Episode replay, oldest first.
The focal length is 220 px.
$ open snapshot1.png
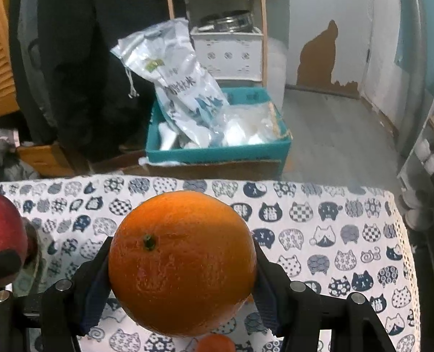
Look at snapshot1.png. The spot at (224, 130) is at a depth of 55 cm.
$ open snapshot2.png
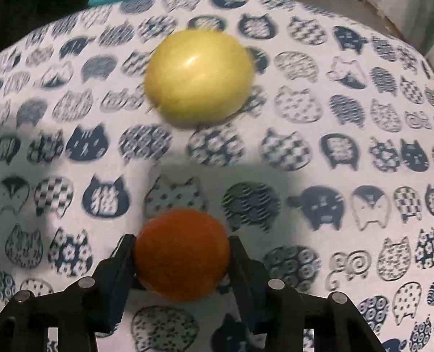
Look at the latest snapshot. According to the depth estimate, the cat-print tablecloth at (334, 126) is 17 cm from the camera.
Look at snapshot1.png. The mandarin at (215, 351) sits 20 cm from the camera.
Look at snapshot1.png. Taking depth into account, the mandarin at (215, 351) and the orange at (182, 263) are 22 cm apart.
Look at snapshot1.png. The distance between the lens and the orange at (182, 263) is 7 cm.
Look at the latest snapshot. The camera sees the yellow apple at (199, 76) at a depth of 12 cm.
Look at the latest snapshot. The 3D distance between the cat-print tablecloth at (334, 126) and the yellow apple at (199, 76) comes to 13 cm.
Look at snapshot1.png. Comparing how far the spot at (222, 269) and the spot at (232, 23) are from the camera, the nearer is the spot at (222, 269).
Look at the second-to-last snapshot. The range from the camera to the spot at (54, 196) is 38 cm.
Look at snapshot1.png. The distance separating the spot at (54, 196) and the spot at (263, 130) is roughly 51 cm.
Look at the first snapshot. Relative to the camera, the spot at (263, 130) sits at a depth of 55 cm.
